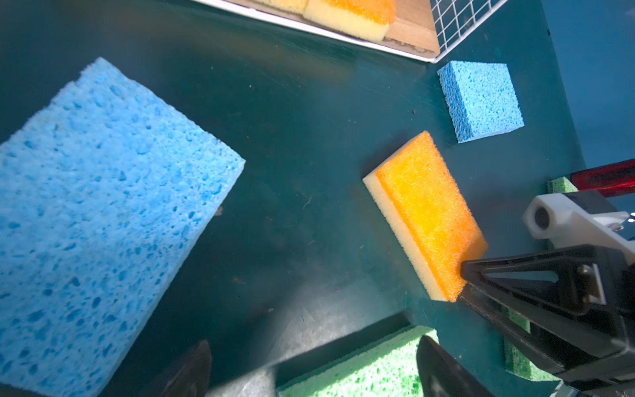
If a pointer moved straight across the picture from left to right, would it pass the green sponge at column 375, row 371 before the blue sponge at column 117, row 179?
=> no
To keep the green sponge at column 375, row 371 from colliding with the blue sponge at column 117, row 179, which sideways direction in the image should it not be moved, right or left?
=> left
